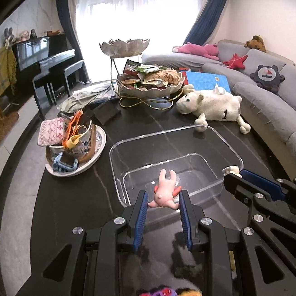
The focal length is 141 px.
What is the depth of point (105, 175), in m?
0.323
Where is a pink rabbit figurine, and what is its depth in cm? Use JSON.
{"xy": [165, 193], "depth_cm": 11.6}
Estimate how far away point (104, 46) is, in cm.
33.1
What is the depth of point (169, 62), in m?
1.510
